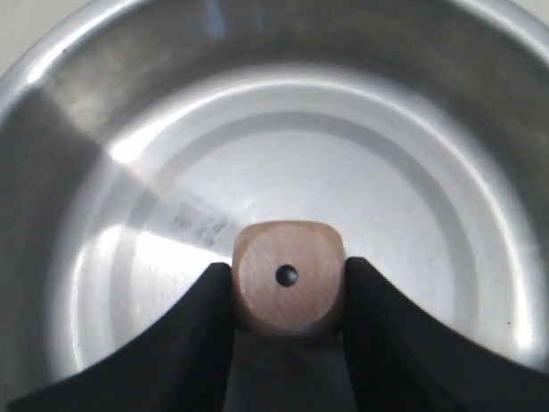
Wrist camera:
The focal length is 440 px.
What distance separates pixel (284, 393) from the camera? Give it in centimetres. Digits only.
12.9
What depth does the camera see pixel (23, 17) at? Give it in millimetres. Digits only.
178
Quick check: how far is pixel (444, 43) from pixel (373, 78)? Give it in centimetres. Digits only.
2.6
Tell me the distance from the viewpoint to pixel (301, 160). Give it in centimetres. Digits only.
15.1
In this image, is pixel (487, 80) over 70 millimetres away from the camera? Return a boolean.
true
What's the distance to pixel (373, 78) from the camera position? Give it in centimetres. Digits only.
14.7
